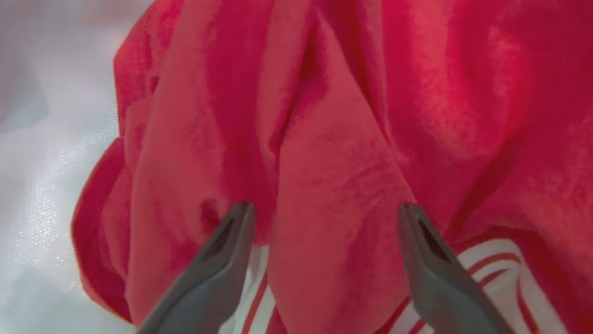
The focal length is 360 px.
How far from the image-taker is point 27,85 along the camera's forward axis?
14.3cm

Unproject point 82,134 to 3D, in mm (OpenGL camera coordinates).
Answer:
(-97, 15, -167)

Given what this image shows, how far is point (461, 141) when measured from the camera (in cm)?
10.9

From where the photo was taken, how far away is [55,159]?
0.531ft

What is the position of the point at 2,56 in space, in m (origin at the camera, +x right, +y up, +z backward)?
(-0.103, 0.039, -0.130)

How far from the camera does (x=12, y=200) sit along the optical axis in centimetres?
15.2

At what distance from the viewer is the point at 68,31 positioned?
0.15 m

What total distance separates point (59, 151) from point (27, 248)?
4.4 cm

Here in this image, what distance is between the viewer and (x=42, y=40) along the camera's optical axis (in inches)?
5.56

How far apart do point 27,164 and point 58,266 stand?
0.05m

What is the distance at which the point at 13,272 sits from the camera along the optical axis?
0.15m

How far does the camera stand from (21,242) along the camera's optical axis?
0.501 ft

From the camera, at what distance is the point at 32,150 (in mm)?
156

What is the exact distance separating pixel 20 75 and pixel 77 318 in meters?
0.10

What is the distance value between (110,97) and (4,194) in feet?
0.20

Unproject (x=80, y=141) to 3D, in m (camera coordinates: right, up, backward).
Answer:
(-0.098, 0.011, -0.167)
